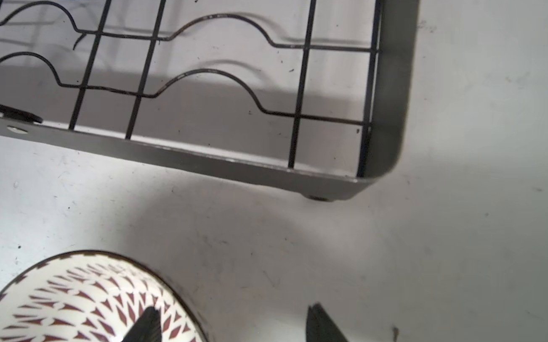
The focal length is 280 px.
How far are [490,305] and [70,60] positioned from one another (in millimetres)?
277

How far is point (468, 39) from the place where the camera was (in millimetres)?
170

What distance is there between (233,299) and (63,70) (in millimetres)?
184

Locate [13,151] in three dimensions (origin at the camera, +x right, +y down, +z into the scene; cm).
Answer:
(-18.3, -1.3, 17.4)

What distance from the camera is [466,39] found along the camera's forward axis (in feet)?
0.56

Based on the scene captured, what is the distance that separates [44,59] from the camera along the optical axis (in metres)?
0.17

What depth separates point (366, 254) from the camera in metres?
0.15

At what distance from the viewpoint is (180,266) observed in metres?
0.16

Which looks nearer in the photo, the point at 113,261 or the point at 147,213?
the point at 113,261

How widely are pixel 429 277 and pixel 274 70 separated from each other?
12.7 cm

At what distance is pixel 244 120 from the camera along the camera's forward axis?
6.43 inches

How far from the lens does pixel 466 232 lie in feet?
0.51

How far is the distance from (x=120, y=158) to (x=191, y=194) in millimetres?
52

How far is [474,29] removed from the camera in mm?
171

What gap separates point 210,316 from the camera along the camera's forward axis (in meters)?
0.15

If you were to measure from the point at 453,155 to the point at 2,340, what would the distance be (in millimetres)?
226

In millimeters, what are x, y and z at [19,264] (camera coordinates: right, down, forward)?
(-162, 56, 162)

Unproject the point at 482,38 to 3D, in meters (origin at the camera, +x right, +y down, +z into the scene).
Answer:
(0.111, -0.069, 0.170)

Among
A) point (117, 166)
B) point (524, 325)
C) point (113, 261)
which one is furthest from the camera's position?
point (117, 166)

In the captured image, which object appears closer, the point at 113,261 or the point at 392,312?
the point at 113,261

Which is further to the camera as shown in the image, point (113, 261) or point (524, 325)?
point (524, 325)

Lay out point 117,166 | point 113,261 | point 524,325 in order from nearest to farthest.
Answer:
1. point 113,261
2. point 524,325
3. point 117,166

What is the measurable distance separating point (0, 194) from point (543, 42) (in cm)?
33.6
